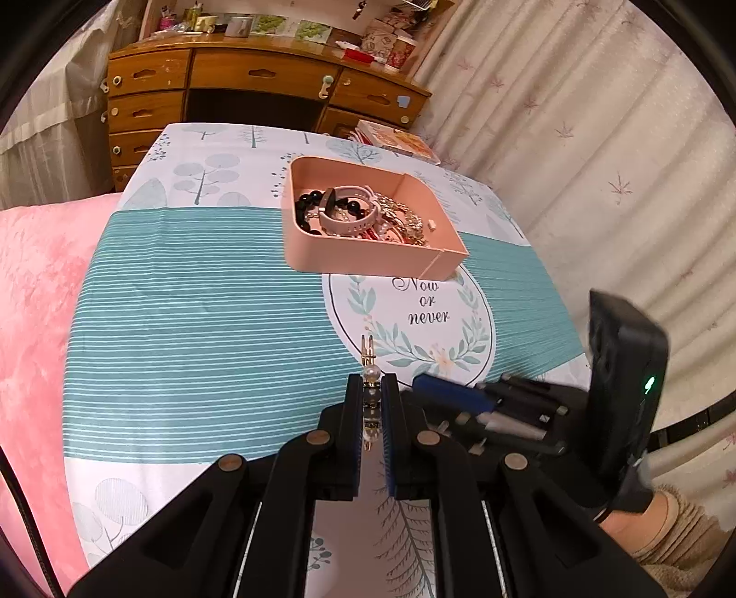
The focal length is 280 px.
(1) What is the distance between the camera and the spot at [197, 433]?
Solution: The camera is 147 millimetres from the spot at [197, 433].
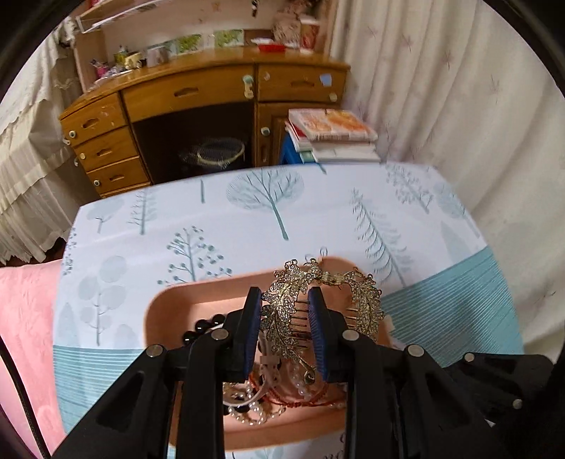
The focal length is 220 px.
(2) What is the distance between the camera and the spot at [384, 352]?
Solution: The camera is 70 millimetres from the spot at [384, 352].
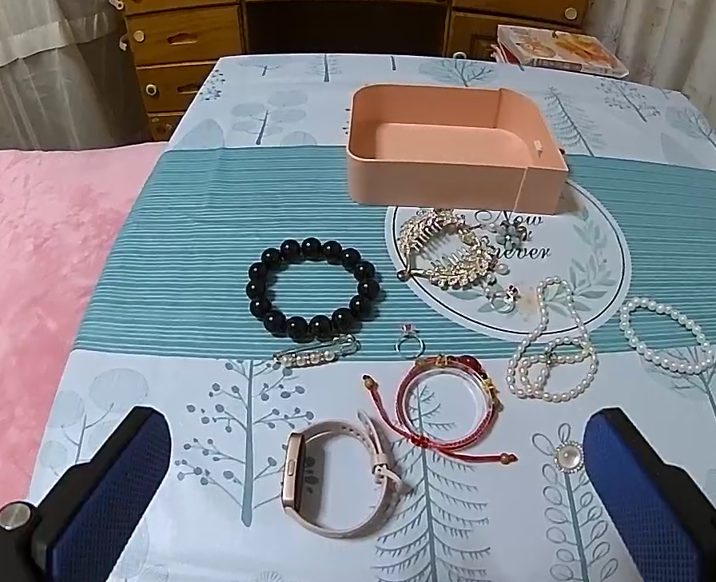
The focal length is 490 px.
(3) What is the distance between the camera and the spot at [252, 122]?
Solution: The camera is 481 millimetres from the spot at [252, 122].
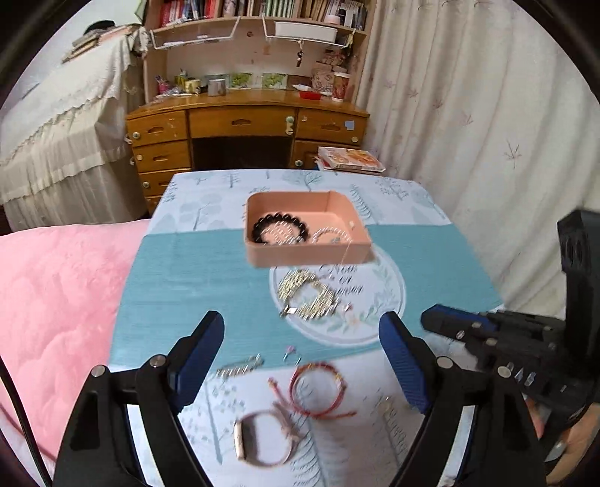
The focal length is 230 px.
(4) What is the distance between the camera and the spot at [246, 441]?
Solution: The camera is 173 millimetres from the spot at [246, 441].
